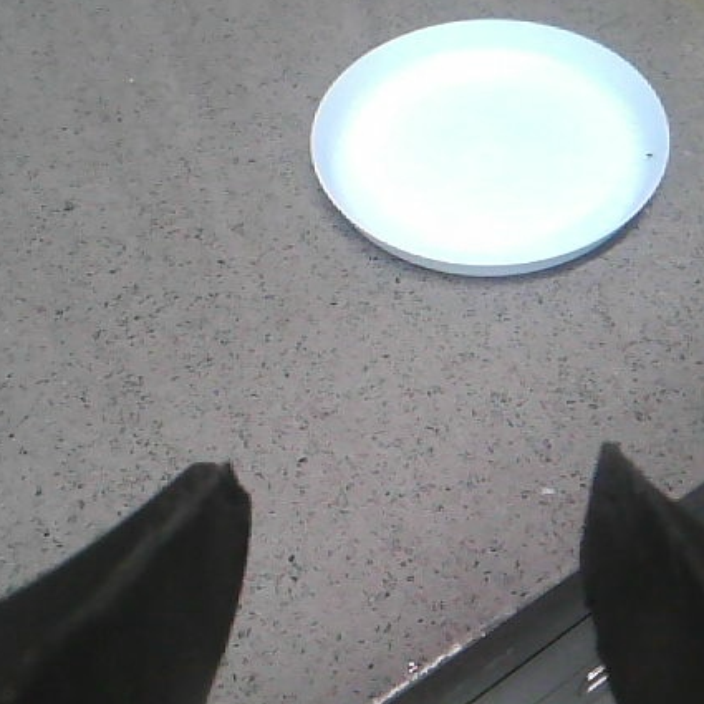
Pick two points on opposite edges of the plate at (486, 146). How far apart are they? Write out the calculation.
Physical size ~ 18.0 cm
Edge pixels: (312, 148), (668, 148)
Size in pixels = 668 - 312 = 356 px
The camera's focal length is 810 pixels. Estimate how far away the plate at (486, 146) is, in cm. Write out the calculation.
Distance from the camera = focal length * physical size / size in pixels = 810 * 18.0 / 356 = 41.0 cm
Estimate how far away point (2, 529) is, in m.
0.327
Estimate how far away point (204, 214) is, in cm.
41.9
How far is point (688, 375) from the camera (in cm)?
35.1
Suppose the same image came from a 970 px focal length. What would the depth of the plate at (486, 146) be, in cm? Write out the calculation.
Distance from the camera = focal length * physical size / size in pixels = 970 * 18.0 / 356 = 49.0 cm
